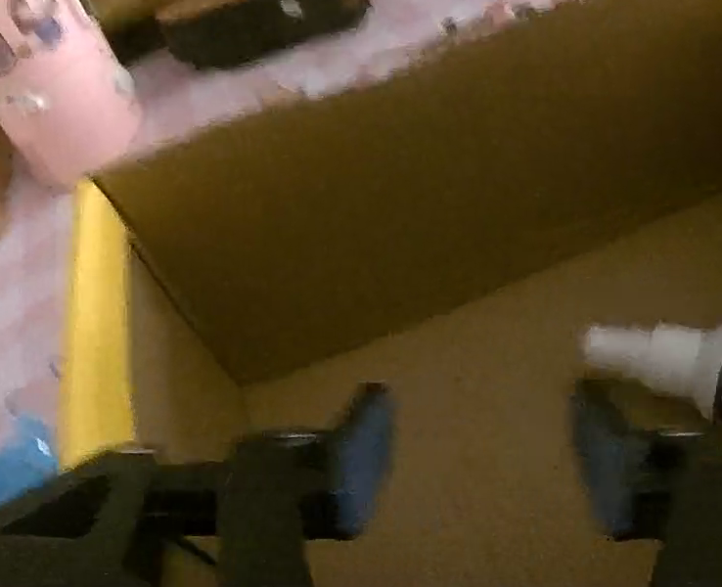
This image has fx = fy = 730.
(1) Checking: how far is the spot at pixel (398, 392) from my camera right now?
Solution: The depth is 27.1 cm.
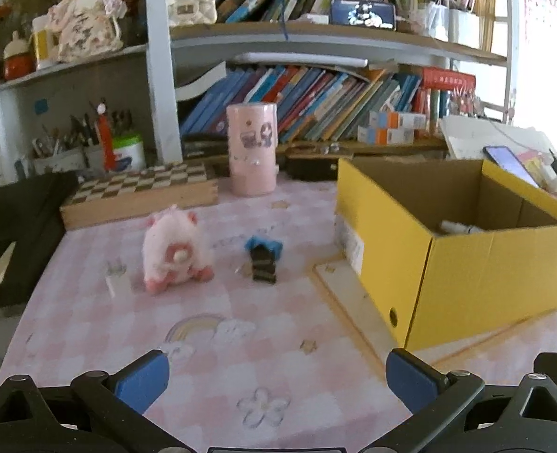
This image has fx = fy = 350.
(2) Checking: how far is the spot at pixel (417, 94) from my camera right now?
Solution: The depth is 87.2 cm.
